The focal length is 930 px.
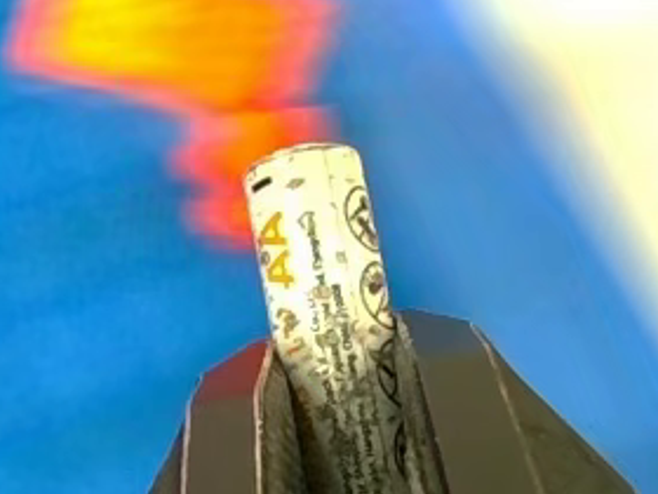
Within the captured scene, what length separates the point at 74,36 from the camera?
23.0 centimetres

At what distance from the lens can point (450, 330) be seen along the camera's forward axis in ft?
0.31

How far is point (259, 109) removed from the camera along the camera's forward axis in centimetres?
22.7

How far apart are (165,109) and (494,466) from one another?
0.561ft

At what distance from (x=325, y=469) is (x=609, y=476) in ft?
0.10

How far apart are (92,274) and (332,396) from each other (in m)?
0.13

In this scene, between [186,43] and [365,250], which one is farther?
[186,43]

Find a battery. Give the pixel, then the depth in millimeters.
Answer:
(325, 356), 96 millimeters

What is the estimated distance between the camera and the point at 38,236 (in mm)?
211

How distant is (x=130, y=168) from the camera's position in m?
0.22

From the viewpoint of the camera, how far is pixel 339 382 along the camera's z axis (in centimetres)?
9.5

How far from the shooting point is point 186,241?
21.7 centimetres

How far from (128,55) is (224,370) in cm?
15.5

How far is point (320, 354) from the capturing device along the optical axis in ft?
0.32

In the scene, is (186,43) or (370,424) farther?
(186,43)

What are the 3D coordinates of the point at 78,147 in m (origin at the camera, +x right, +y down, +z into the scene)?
(-0.060, -0.024, 0.220)

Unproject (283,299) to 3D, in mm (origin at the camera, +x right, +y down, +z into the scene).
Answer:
(-5, 6, 99)

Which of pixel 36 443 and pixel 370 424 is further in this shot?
pixel 36 443
